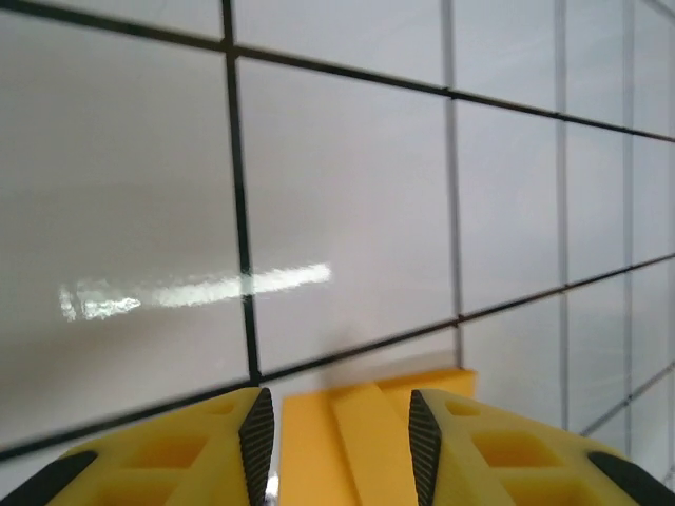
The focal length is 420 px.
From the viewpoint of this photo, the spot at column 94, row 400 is 10.3 centimetres away.
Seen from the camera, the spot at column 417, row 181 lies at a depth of 16.9 centimetres.
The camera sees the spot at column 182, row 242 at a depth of 11.5 centimetres.
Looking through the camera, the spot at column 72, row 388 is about 10.0 centimetres away.
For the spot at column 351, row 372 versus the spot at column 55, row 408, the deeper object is the spot at column 351, row 372.
